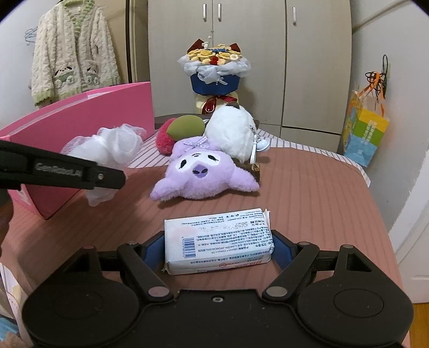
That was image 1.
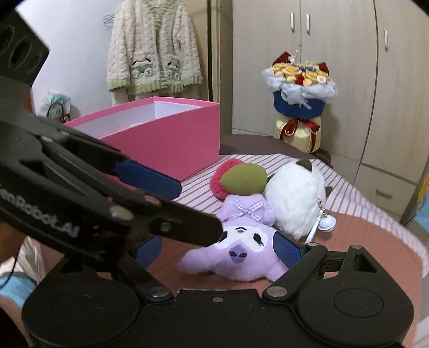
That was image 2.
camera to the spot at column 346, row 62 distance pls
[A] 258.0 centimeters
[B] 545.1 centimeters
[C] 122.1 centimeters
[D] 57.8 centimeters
[D]
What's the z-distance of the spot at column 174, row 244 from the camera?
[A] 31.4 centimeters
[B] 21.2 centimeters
[B]
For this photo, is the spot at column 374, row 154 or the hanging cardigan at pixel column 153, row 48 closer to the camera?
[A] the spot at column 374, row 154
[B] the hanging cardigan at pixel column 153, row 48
[A]
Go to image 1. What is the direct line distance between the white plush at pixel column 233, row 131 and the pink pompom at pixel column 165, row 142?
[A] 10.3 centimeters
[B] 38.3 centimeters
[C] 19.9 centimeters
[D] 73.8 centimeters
[A]
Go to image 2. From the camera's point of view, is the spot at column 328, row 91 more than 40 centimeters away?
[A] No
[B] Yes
[B]
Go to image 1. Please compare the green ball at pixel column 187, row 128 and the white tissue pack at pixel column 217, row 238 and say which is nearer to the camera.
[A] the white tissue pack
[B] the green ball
[A]
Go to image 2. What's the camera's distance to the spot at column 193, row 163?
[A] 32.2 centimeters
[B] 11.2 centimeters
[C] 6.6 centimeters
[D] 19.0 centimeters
[A]
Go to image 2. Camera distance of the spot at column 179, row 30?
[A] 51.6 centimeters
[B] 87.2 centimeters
[B]
